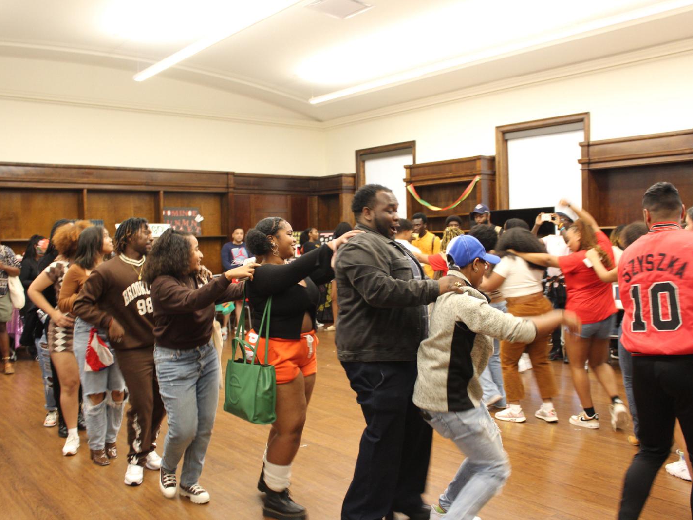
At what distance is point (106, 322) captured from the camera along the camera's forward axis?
3569 millimetres

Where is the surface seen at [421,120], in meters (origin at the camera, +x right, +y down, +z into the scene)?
(1.32, -2.45, 11.01)

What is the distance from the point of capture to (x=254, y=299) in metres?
3.03

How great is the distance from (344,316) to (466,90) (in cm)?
832

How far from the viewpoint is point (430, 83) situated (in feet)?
32.8

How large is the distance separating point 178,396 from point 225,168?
8.90 metres

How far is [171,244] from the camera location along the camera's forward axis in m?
3.28

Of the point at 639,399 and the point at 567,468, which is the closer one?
the point at 639,399

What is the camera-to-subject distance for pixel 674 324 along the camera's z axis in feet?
8.01

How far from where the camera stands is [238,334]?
127 inches

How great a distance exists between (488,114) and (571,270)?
20.3ft

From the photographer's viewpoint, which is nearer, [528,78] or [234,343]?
[234,343]

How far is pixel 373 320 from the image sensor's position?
8.54ft

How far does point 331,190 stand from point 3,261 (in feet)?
21.4

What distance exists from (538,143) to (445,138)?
5.67ft

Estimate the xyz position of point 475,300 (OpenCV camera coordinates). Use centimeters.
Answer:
(48, 15, 235)

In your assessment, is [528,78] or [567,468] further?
[528,78]

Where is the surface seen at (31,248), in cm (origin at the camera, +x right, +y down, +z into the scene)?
(-381, -14, 765)

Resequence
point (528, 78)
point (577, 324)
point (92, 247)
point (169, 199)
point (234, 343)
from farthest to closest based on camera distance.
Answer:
1. point (169, 199)
2. point (528, 78)
3. point (92, 247)
4. point (234, 343)
5. point (577, 324)

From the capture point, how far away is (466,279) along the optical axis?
8.39 feet

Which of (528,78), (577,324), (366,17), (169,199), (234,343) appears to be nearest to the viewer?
(577,324)

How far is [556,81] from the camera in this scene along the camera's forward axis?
29.9ft

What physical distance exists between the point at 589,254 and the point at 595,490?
1.34 meters
